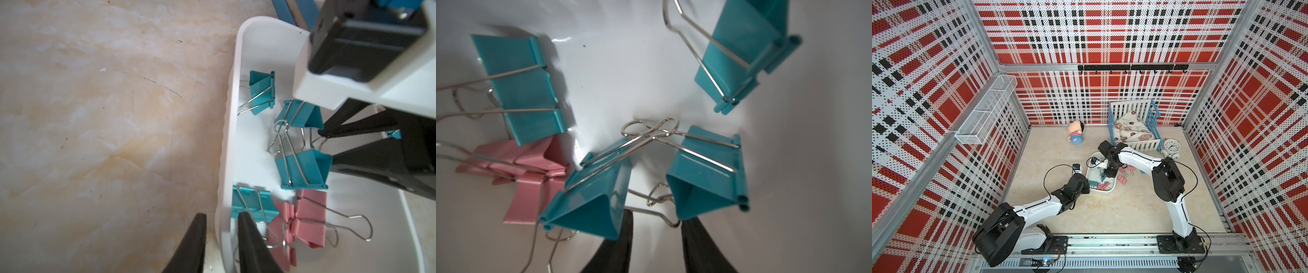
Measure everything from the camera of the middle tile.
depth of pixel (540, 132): 91 mm.
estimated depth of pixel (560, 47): 90 mm.
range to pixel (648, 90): 101 mm.
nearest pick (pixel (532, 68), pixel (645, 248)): Pixel (532, 68).
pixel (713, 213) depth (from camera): 130 mm.
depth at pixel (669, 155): 116 mm.
